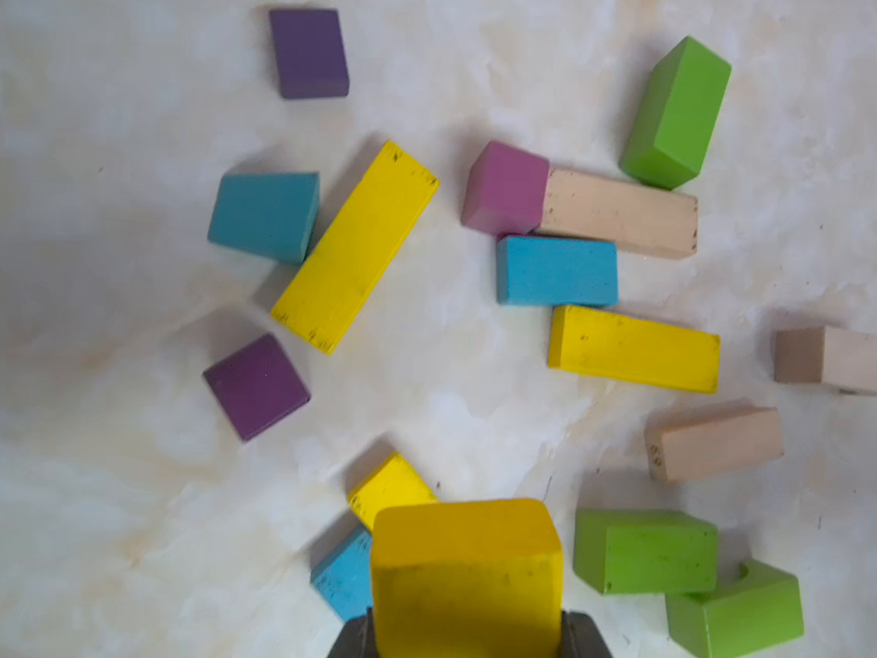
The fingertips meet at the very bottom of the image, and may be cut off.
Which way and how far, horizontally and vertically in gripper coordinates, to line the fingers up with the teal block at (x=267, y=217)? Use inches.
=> left by 3.0 inches / up by 1.6 inches
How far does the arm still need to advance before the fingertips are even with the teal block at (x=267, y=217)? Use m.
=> 0.147 meters
